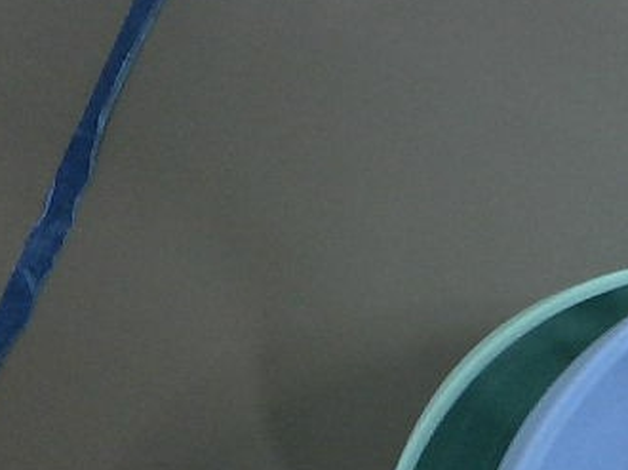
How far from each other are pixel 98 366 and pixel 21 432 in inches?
1.09

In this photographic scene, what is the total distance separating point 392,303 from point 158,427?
0.075 m

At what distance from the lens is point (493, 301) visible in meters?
0.259

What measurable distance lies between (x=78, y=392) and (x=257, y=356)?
0.166 ft

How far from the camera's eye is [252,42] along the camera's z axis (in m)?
0.256

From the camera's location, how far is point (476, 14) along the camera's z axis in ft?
0.838

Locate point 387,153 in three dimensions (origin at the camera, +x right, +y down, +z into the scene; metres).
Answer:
(0.021, -0.024, 0.257)

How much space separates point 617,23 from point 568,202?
0.056 metres

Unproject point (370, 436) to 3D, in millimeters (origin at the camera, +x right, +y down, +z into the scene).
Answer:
(17, 59, 261)

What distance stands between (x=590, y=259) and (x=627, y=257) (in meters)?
0.011

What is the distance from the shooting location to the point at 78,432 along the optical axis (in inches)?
10.25

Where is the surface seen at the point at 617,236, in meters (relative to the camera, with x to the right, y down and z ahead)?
(0.091, 0.001, 0.258)

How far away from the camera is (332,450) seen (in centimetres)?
26.1

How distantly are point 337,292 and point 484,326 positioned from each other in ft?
0.146

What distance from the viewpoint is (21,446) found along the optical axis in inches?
10.25

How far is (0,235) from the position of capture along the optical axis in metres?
0.258

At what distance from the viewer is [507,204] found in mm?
258

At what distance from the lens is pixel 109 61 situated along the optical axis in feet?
0.841
